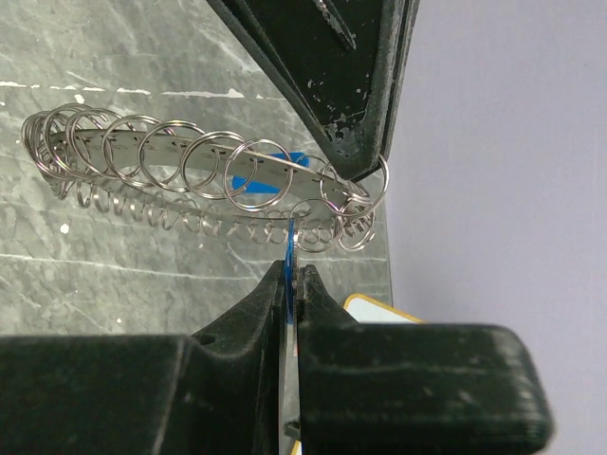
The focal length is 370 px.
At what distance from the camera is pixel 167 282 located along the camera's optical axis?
1.253 feet

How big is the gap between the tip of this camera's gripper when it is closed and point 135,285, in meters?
0.271

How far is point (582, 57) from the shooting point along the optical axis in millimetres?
452

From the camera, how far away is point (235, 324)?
8.3 cm

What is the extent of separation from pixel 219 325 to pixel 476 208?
1.878ft

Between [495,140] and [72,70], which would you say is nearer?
[72,70]

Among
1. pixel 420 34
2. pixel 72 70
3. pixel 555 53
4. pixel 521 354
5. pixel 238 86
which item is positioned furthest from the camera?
pixel 420 34

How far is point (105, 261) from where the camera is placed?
1.111ft

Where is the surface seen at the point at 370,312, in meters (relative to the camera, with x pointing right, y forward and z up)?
(0.090, 0.561, -0.132)

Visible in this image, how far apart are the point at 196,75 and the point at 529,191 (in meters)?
0.464

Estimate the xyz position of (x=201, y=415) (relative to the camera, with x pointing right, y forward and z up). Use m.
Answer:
(-0.010, 0.034, -0.018)

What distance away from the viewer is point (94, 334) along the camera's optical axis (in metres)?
0.337

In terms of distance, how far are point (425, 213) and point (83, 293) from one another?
1.689 ft

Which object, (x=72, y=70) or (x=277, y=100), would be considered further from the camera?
(x=277, y=100)

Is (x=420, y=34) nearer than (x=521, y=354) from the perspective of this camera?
No

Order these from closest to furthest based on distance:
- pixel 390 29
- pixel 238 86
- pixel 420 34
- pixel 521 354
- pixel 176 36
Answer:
pixel 521 354 < pixel 390 29 < pixel 176 36 < pixel 238 86 < pixel 420 34

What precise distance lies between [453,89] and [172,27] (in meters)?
0.408

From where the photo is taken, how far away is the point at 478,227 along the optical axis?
1.913 feet

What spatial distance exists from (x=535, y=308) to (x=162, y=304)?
0.513 metres

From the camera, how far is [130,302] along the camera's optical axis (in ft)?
1.169

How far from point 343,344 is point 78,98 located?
0.370 meters

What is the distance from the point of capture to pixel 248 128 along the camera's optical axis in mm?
448

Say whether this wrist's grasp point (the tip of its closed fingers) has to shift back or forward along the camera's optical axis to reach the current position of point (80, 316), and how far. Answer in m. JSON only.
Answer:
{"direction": "forward", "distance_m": 0.176}

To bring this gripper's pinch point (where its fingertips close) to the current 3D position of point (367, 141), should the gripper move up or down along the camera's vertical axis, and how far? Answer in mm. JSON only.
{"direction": "up", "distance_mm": 41}

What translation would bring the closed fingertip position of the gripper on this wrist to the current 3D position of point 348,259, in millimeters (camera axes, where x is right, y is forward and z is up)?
(64, 447, -38)

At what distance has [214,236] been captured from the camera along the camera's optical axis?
16.56 inches

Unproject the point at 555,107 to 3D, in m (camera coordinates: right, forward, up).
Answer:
(0.320, 0.482, 0.153)
